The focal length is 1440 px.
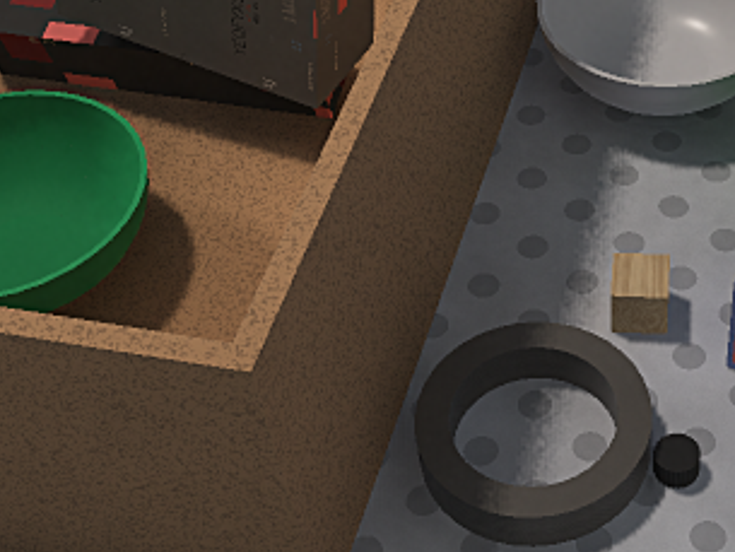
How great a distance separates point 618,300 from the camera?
2.230 ft

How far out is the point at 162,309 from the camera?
74.2 centimetres

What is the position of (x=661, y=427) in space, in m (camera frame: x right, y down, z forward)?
(0.135, 0.071, 0.658)

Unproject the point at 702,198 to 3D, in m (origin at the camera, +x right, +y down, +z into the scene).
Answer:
(0.176, -0.041, 0.749)

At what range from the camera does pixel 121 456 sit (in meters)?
0.56

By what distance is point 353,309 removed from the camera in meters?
0.59

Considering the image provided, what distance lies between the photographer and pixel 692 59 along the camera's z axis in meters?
0.82

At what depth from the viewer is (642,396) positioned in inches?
25.27

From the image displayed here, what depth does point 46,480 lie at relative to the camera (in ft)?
1.95

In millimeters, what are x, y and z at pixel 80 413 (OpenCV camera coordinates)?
(-101, 49, 547)

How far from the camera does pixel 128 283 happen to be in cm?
75.7

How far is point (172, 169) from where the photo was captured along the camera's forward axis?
31.79 inches
